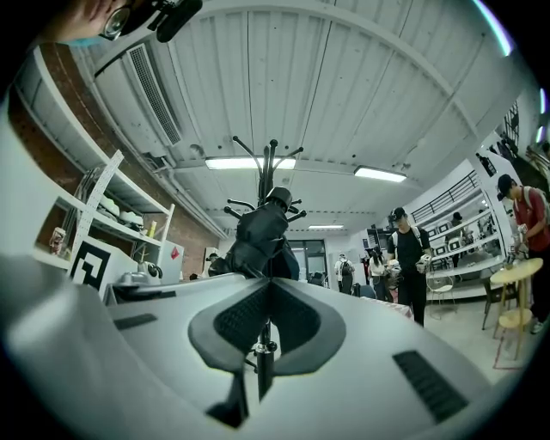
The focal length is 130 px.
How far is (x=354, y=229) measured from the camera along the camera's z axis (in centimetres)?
484.7

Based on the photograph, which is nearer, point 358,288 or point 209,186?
point 358,288

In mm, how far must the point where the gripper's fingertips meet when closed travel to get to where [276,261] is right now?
279

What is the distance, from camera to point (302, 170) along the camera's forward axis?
1.867 m

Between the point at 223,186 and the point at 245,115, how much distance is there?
1605 millimetres

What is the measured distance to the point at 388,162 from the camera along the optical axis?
1869mm

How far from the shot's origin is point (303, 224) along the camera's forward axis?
4.643 meters

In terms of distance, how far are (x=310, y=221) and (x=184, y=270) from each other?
3.968 m

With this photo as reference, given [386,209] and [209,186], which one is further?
[386,209]

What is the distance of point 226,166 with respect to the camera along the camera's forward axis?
160.8cm

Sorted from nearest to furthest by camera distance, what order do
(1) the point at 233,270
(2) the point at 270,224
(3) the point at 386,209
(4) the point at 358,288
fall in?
(1) the point at 233,270, (2) the point at 270,224, (4) the point at 358,288, (3) the point at 386,209

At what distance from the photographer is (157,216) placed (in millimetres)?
1909

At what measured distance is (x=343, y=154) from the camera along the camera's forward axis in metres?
1.863

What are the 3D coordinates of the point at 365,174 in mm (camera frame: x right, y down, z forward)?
(1446, -658, 1751)

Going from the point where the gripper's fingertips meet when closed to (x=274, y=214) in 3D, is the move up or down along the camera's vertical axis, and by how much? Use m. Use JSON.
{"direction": "up", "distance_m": 0.056}

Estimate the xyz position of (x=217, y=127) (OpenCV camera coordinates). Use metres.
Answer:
(-0.750, -1.187, 1.454)

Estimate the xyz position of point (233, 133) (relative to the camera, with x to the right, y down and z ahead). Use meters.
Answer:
(-0.559, -1.137, 1.561)

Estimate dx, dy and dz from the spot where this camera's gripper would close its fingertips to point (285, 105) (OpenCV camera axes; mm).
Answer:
(143, -1355, 1134)

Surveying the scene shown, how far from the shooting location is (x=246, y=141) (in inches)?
66.85

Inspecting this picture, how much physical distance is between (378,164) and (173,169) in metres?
3.608

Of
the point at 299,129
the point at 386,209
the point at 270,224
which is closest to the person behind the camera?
the point at 270,224

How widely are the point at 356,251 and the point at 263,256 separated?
577.4 cm

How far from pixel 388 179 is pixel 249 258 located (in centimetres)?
271.8

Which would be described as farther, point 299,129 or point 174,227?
point 174,227

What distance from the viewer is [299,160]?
2001 millimetres

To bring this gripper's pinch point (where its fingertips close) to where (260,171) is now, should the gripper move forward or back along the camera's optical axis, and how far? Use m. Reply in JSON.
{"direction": "forward", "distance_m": 0.393}

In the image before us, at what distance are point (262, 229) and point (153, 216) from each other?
2.675 metres
